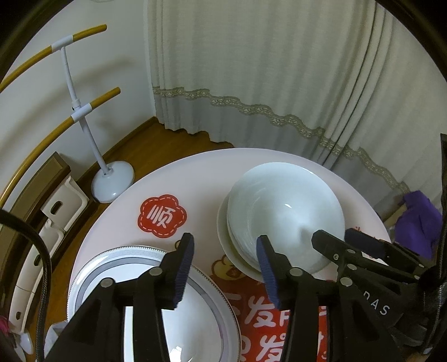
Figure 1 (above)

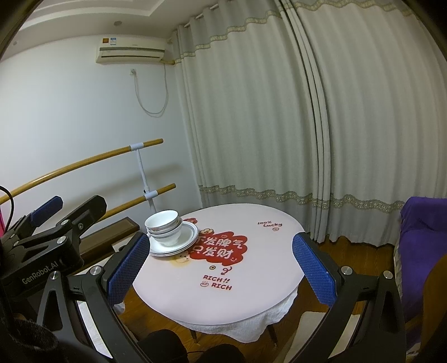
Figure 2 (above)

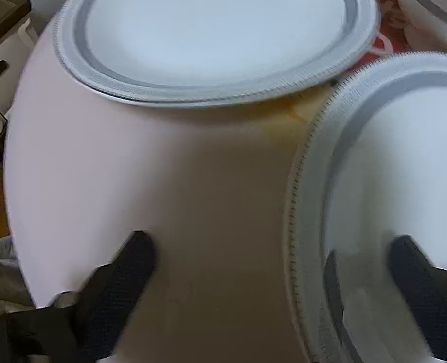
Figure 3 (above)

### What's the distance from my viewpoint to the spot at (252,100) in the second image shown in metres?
1.191 m

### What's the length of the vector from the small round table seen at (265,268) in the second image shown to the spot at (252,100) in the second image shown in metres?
1.192 m

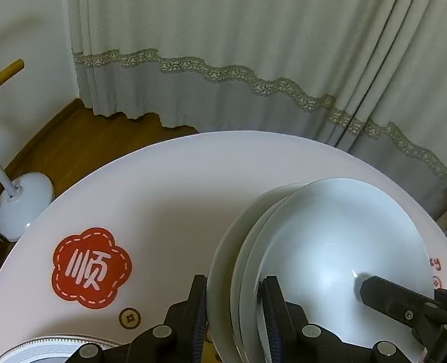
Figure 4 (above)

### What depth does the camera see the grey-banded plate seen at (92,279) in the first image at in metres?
0.186 m

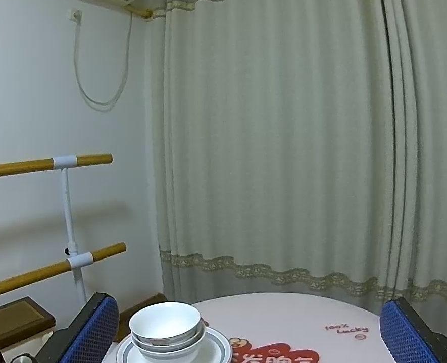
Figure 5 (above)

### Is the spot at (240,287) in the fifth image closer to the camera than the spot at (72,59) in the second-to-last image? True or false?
false

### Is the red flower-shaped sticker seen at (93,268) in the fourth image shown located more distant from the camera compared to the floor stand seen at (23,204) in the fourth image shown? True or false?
false

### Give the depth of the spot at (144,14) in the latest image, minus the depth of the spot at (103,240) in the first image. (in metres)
1.691 m

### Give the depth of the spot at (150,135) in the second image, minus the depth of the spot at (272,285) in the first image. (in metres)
1.583 m

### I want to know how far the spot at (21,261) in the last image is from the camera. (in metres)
1.336 m

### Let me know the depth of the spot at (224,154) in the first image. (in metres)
0.383 m

